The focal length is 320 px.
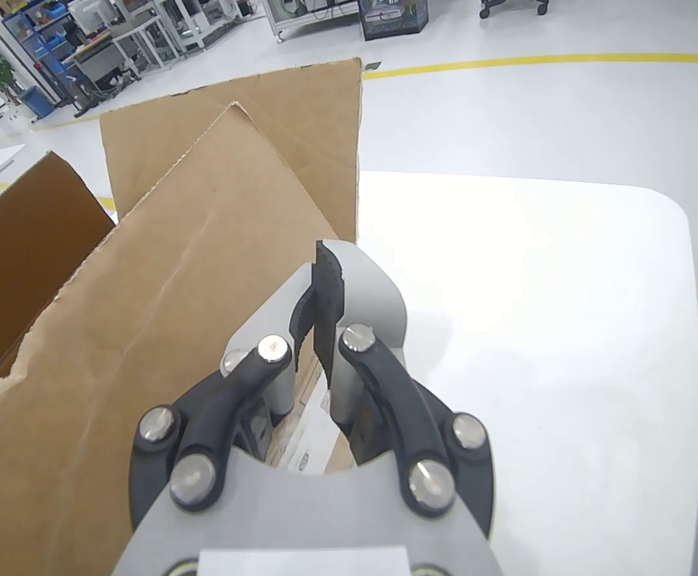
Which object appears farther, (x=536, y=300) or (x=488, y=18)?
(x=488, y=18)

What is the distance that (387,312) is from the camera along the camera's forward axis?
101mm

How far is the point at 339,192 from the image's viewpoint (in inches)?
7.76

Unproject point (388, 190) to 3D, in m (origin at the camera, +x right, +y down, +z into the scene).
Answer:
(0.057, -0.147, 0.476)

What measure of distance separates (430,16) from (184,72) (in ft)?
9.872

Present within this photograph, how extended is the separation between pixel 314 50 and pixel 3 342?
3.271 m

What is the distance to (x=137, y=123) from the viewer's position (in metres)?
0.265

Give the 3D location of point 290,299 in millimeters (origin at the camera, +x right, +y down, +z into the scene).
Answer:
(-21, 4, 109)

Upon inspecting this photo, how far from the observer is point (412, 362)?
32.9 cm

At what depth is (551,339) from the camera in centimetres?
30.6

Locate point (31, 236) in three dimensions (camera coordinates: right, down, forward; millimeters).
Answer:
(-288, -45, 250)

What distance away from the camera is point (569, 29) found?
5.822 feet

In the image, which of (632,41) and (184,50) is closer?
(632,41)

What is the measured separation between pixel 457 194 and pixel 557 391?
0.265m

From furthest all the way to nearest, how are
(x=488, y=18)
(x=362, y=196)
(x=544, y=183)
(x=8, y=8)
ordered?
1. (x=8, y=8)
2. (x=488, y=18)
3. (x=362, y=196)
4. (x=544, y=183)

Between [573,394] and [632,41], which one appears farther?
[632,41]

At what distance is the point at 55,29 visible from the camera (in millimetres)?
3399

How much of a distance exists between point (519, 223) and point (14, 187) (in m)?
0.505

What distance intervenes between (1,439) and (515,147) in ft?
5.370

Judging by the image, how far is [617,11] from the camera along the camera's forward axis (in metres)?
1.770

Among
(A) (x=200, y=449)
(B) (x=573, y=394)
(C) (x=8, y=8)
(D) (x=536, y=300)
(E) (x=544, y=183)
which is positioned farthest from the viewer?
(C) (x=8, y=8)

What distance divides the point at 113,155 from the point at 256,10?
5.674 m

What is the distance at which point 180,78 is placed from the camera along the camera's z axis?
3456 mm
